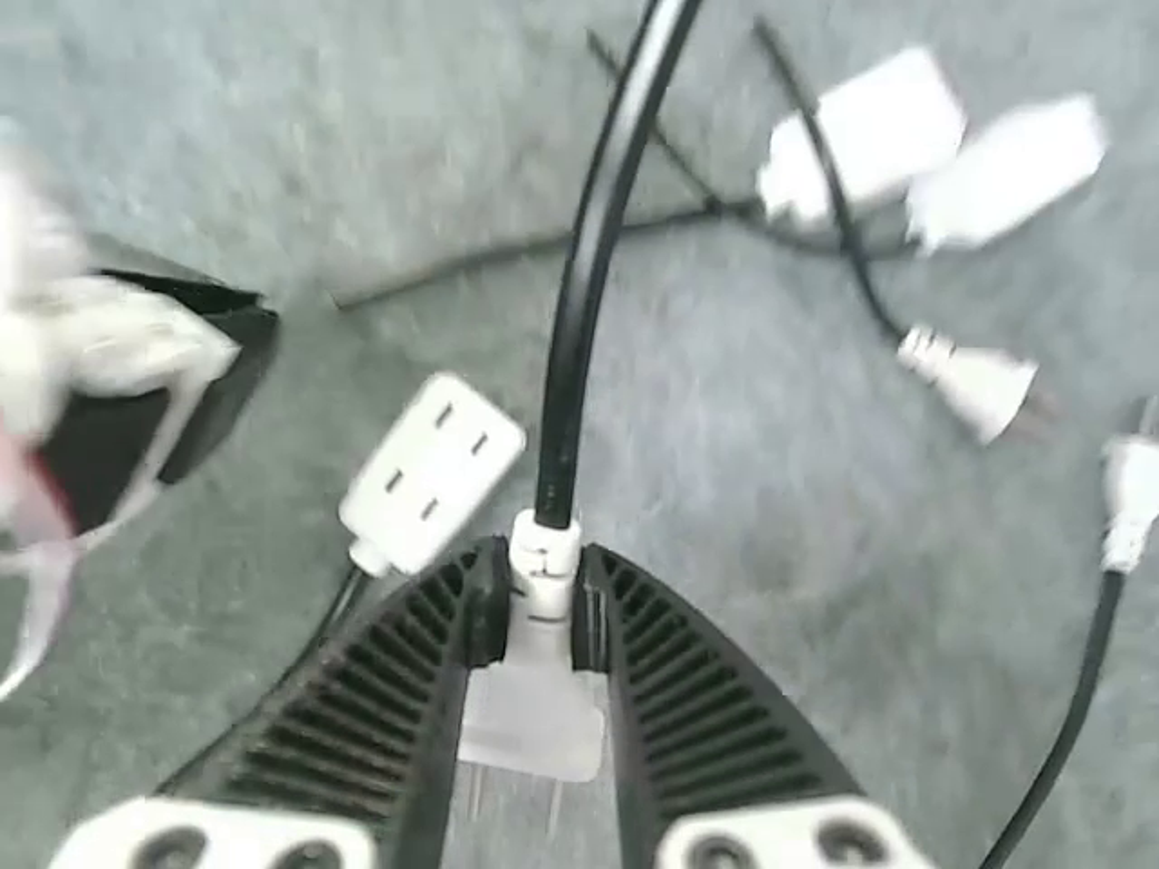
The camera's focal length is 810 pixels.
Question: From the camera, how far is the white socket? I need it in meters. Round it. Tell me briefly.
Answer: Depth: 0.22 m.

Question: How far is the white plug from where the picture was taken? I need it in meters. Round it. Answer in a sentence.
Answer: The camera is 0.13 m from the white plug.

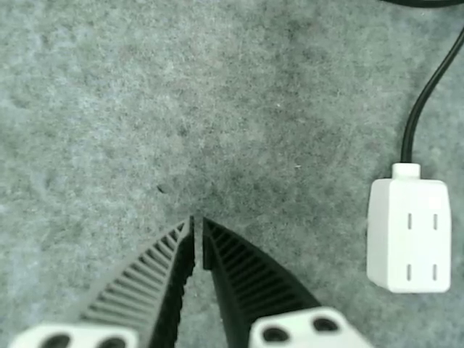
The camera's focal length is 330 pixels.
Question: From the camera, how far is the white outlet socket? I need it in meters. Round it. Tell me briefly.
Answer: Depth: 0.14 m.

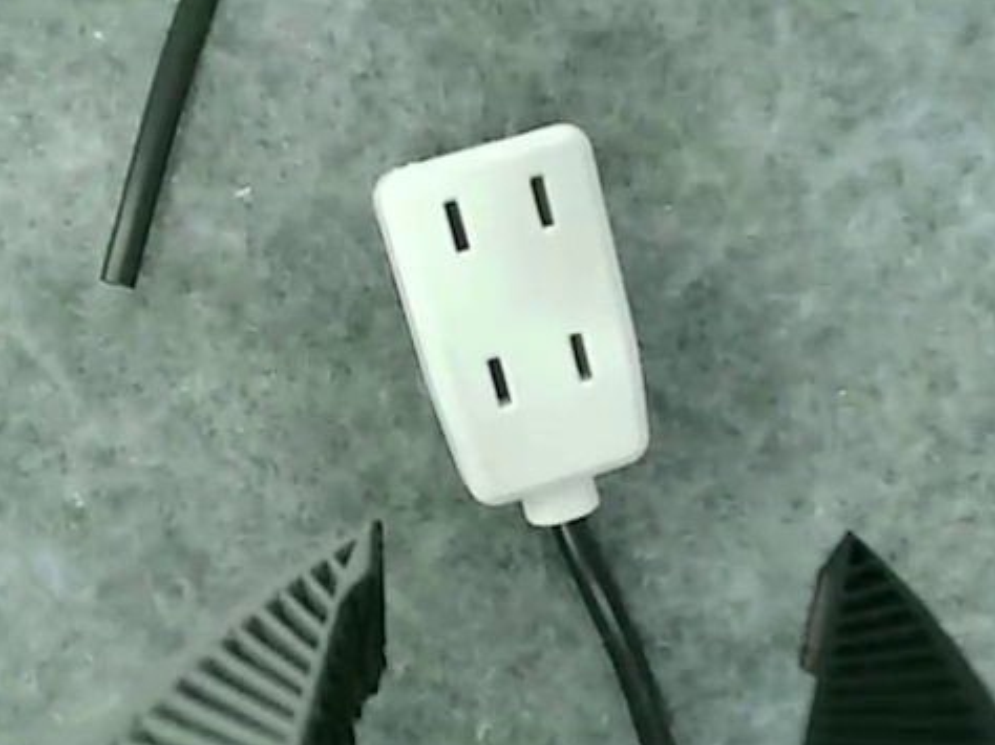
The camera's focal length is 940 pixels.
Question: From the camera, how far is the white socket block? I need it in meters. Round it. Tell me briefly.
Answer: Depth: 0.13 m.

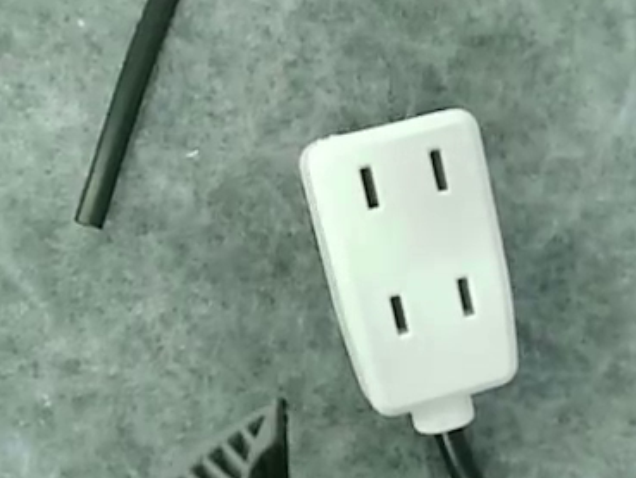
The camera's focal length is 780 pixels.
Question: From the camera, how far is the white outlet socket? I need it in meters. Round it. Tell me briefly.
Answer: Depth: 0.13 m.

